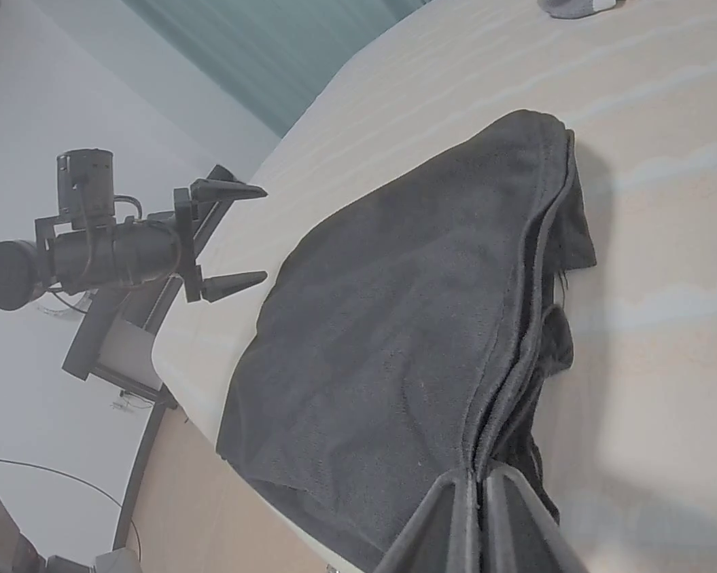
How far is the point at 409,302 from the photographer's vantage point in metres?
0.19

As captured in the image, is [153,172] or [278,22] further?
[153,172]

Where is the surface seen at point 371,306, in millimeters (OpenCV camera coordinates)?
(8, 12, 214)

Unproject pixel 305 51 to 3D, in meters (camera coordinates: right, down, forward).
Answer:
(-0.380, -1.340, 1.884)

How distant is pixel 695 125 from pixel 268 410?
1.043 feet

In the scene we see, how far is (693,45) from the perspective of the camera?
132mm

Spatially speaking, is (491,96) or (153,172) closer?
(491,96)

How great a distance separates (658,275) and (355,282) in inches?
7.23

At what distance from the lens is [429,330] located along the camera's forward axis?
0.16m

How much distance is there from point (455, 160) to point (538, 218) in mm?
87

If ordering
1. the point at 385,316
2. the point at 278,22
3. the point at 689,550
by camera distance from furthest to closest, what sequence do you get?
the point at 278,22 > the point at 385,316 > the point at 689,550

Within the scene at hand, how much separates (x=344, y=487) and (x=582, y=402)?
11.4cm

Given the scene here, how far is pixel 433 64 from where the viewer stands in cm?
47.8

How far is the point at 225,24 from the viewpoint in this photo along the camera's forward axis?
189.0 centimetres

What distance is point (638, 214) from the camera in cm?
12.3

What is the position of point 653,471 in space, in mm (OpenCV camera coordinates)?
(87, 60, 76)

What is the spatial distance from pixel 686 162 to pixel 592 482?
0.15m

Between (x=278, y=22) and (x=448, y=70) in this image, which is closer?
(x=448, y=70)

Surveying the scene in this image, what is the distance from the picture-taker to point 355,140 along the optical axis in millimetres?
511

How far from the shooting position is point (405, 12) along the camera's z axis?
142.7cm

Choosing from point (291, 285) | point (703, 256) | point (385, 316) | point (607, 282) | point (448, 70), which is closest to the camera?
point (703, 256)

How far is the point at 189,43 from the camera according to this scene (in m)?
2.12

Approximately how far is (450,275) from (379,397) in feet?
0.23
